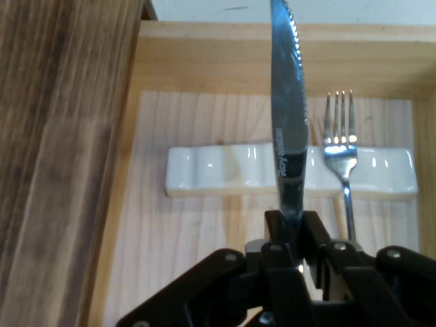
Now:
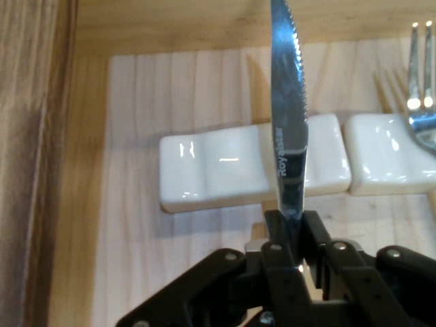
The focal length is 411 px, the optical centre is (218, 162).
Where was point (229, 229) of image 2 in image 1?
[207, 211]
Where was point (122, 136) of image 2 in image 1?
[143, 145]
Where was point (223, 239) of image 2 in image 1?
[203, 217]
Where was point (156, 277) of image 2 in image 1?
[157, 237]
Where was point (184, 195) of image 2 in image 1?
[181, 185]
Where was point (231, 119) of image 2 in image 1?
[217, 140]
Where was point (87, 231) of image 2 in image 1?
[115, 205]
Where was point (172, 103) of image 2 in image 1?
[179, 126]
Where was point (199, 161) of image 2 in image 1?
[193, 165]
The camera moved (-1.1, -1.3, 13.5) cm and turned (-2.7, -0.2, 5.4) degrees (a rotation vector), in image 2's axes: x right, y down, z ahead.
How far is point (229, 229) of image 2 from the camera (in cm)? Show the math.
Match in image 1: (207, 211)
Lens distortion: small
Corrected for the turn = (207, 211) rotated by (2.7, 0.2, -5.4) degrees = (212, 192)
Parallax in y = 192 - 229 = -37 px
Pixels from centre = 192 - 162 = 30 px
Depth = (focal length * move down - pixels from centre * move ahead) / parallax = (411 * (-1.3) - 30 * 13.5) / (-37) = (-534.3 - 405) / (-37) = -939.3 / (-37) = 25.4 cm
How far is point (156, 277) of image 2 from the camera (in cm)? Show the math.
Match in image 1: (157, 237)
Lens distortion: small
Corrected for the turn = (157, 237) rotated by (2.7, 0.2, -5.4) degrees = (165, 222)
Parallax in y = 222 - 277 = -55 px
Pixels from centre = 222 - 162 = 60 px
Depth = (focal length * move down - pixels from centre * move ahead) / parallax = (411 * (-1.3) - 60 * 13.5) / (-55) = (-534.3 - 810) / (-55) = -1344.3 / (-55) = 24.4 cm
